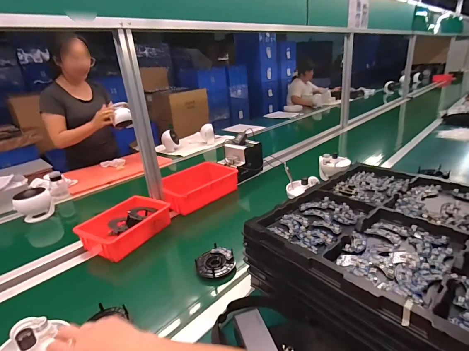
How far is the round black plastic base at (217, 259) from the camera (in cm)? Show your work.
Edge pixels: (194, 261), (235, 261)
True size ≈ 10.5 cm
Size in pixels = 235 - 194 = 41 px
Focal length ≈ 270 px
Distance = focal length × true size / size in pixels = 270 × 10.5 / 41 = 69.1 cm
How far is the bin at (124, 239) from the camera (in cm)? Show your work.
Edge pixels: (85, 249), (169, 204)
True size ≈ 30.2 cm
Size in pixels = √((169 - 85)² + (249 - 204)²) = 95 px
Distance = focal length × true size / size in pixels = 270 × 30.2 / 95 = 85.8 cm
